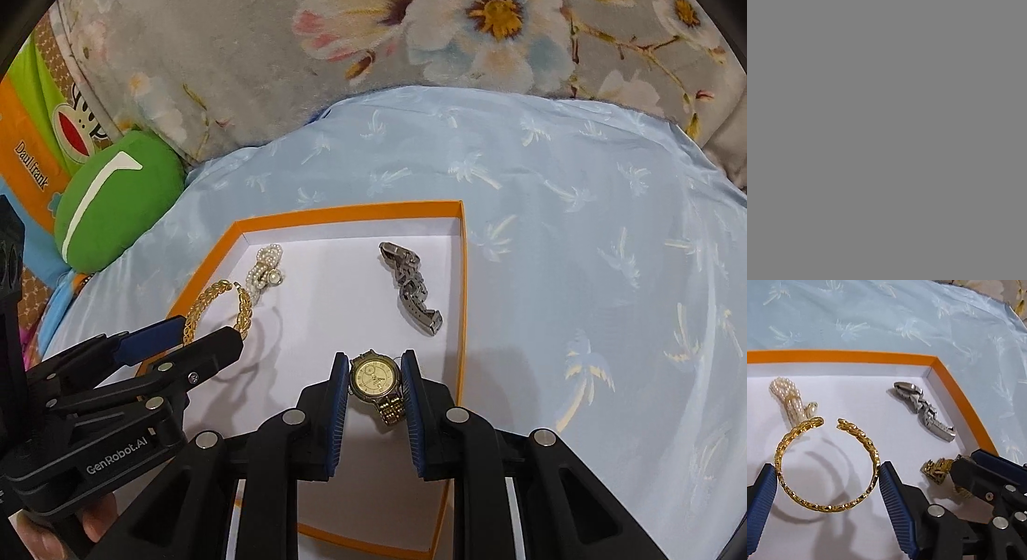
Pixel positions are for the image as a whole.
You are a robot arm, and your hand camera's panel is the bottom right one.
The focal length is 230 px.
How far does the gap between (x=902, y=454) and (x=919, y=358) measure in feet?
0.360

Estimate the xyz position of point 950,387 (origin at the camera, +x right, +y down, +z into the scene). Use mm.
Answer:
(67, -32, 234)

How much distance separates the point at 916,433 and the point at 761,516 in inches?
6.04

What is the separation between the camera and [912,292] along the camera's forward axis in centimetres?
34.4

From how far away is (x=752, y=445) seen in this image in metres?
0.149

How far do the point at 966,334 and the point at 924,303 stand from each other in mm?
85

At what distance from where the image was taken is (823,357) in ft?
0.667

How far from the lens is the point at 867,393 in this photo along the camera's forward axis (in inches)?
8.73

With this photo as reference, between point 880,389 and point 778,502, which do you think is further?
point 880,389

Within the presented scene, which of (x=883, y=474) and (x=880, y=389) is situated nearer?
(x=883, y=474)

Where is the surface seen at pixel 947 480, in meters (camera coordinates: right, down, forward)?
(0.053, 0.050, 0.188)

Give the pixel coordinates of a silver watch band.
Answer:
(924, 410)

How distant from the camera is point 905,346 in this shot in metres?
0.295

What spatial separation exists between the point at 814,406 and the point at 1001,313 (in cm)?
54.5

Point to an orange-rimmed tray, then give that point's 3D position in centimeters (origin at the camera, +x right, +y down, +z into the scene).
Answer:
(837,358), at (-4.5, -5.8, 21.0)

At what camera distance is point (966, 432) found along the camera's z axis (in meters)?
0.215

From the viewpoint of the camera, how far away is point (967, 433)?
0.213 m

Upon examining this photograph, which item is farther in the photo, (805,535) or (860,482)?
(860,482)

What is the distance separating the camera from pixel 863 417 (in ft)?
0.661

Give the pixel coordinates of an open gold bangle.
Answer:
[818,505]
